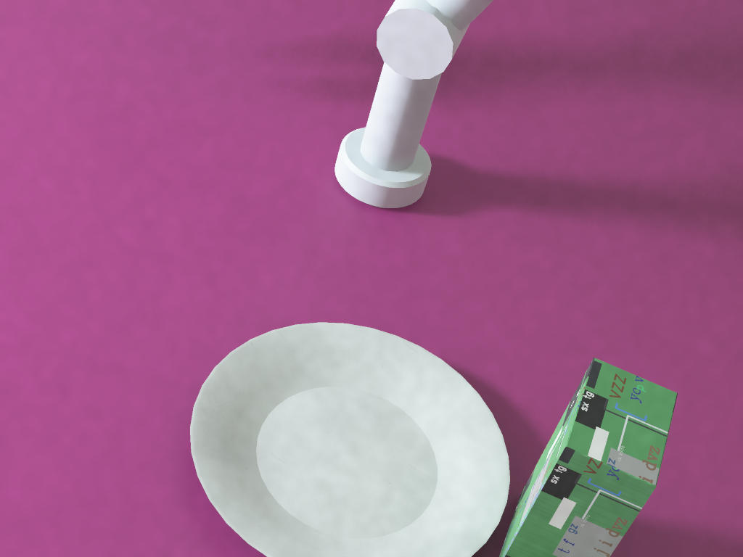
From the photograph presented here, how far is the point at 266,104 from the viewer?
4.232 feet

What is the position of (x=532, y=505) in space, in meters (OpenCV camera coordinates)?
(0.114, 0.161, 0.860)

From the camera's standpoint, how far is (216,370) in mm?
985

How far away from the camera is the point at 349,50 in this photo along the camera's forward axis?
1.40 metres

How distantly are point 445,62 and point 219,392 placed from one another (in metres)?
0.36

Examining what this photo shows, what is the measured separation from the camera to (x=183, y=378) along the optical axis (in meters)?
1.00

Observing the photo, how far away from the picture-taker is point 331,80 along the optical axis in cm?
134.8

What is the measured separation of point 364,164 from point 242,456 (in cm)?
36.6

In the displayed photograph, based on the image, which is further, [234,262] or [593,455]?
[234,262]

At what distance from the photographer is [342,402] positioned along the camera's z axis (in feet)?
3.34

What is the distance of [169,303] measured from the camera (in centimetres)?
105.8

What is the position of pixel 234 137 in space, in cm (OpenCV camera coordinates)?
(-14.1, -14.4, 123.9)

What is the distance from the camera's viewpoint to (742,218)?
4.393 feet

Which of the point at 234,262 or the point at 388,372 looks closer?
the point at 388,372

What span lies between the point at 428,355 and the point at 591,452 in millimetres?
264

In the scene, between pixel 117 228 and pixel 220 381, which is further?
pixel 117 228

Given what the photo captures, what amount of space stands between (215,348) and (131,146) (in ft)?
0.88
